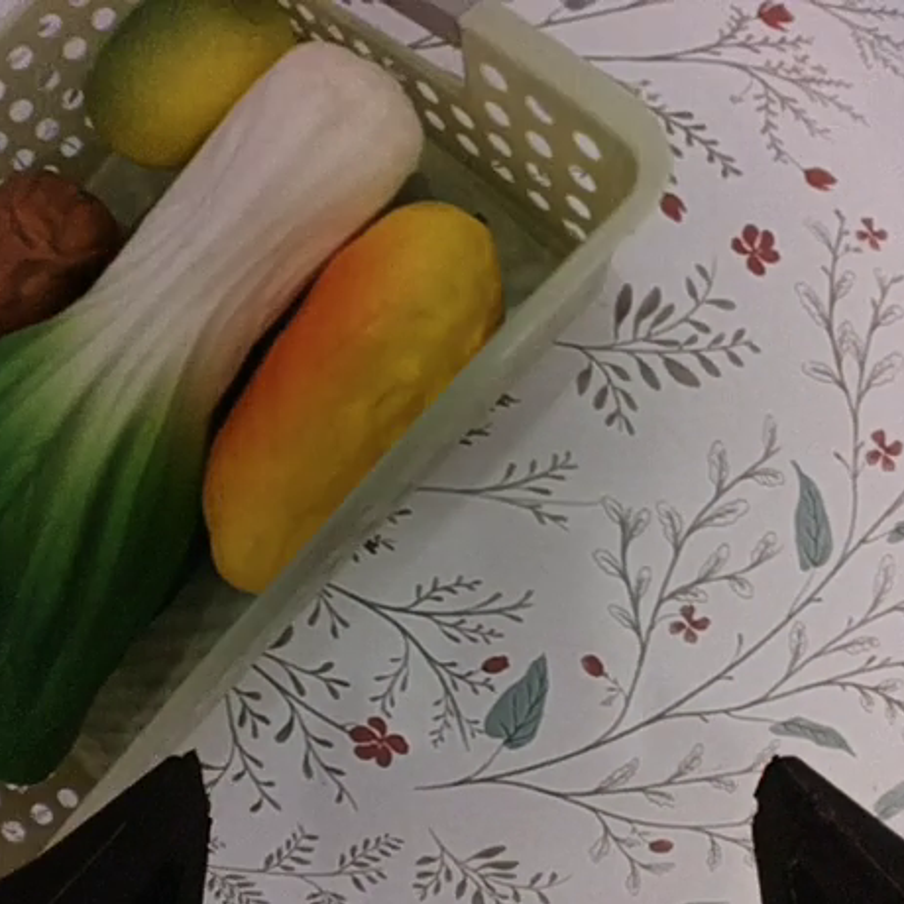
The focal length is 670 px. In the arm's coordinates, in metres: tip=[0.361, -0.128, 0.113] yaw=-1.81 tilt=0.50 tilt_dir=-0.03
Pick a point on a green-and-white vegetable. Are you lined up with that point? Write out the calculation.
Green-and-white vegetable: pixel (113, 394)
Where the gripper would land: (523, 642)
Offset right in the picture ≈ -0.093 m
Offset up in the picture ≈ 0.071 m
Picture right, in the arm's axes = (cos(yaw), sin(yaw)) = (cos(-1.81), sin(-1.81)) = (-0.237, -0.972)
Picture up, in the arm's axes = (-sin(yaw), cos(yaw)) = (0.972, -0.237)
Move = offset right · picture right + offset up · picture up = -0.093 · (-0.237, -0.972) + 0.071 · (0.972, -0.237) = (0.091, 0.074) m
New position = tip + move = (0.361, -0.128) + (0.091, 0.074) = (0.452, -0.054) m
Length of the move = √(0.091² + 0.074²) = 0.117 m
Lined up (within 0.02 m)? 0.117 ≥ 0.02, so no
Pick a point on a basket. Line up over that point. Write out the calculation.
Basket: pixel (582, 148)
Where the gripper would land: (523, 642)
Offset right in the picture ≈ 0.019 m
Offset up in the picture ≈ 0.126 m
Picture right, in the arm's axes = (cos(yaw), sin(yaw)) = (cos(-1.81), sin(-1.81)) = (-0.237, -0.972)
Picture up, in the arm's axes = (-sin(yaw), cos(yaw)) = (0.972, -0.237)
Move = offset right · picture right + offset up · picture up = 0.019 · (-0.237, -0.972) + 0.126 · (0.972, -0.237) = (0.118, -0.048) m
New position = tip + move = (0.361, -0.128) + (0.118, -0.048) = (0.479, -0.176) m
Length of the move = √(0.118² + (-0.048)²) = 0.127 m
Lined up to begin with (within 0.02 m)? 0.127 ≥ 0.02, so no
